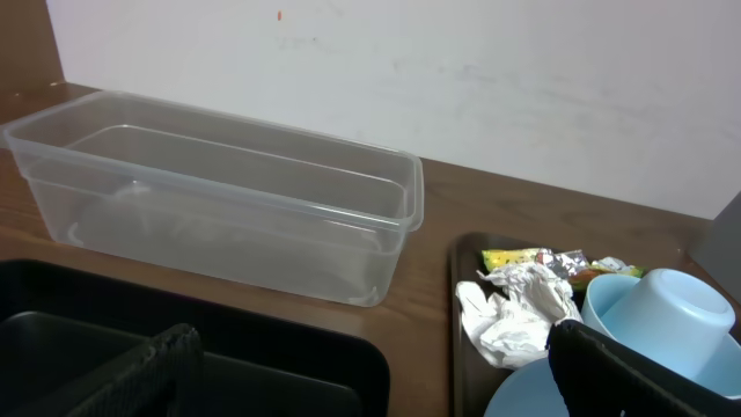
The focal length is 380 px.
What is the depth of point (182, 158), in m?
0.40
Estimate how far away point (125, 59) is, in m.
0.59
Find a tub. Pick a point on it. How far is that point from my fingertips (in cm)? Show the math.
Where the fingertips would meet: pixel (369, 342), depth ≈ 9.5 cm
Tub: pixel (232, 197), depth ≈ 26.2 cm
Ahead = object depth - fingertip depth = 26.2 - 9.5 = 16.7 cm
Right of the fingertips ≈ -9.7 cm
Down from the fingertips ≈ -4.2 cm
Total distance = sqrt(ahead^2 + right^2 + down^2) = sqrt(16.7^2 + (-9.7)^2 + (-4.2)^2) = 19.8 cm
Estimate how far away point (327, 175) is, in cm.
39.1
